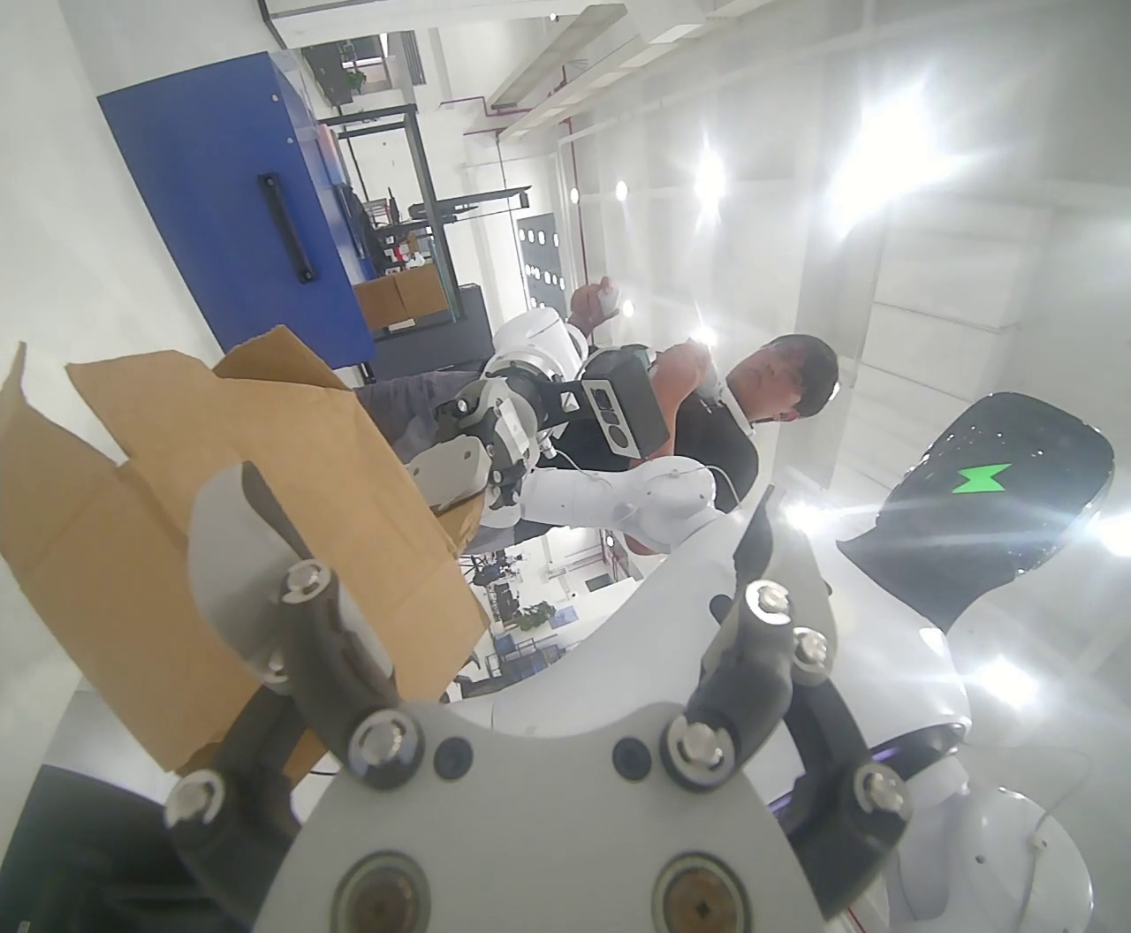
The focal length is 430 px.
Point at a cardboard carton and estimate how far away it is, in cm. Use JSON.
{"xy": [390, 299], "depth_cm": 79.1}
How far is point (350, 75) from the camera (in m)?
6.003
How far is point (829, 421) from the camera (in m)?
5.127
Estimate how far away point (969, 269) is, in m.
3.616
